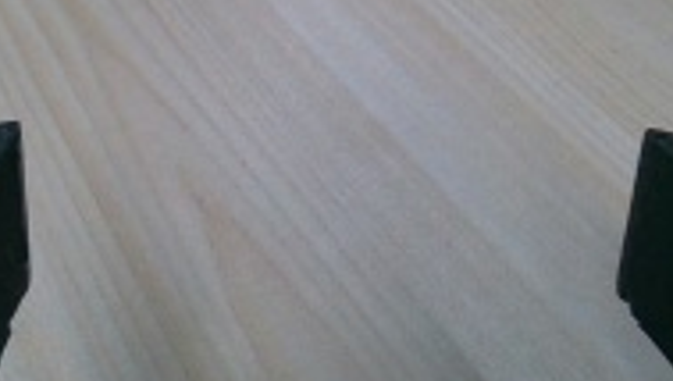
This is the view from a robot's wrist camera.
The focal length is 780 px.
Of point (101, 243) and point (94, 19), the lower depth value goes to point (101, 243).
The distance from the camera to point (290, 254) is 14 centimetres.
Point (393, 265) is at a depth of 14 centimetres.
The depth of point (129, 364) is 13 centimetres.
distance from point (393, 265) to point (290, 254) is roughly 2 centimetres
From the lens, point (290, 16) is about 17 centimetres away.
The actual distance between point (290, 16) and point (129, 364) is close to 8 centimetres.
